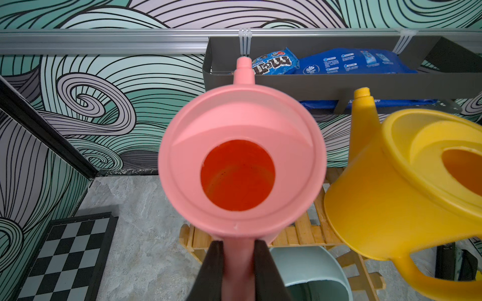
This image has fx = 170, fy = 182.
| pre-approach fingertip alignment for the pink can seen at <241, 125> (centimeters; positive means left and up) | (-0.2, 5.5) |
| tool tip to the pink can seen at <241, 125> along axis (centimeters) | 3.8 |
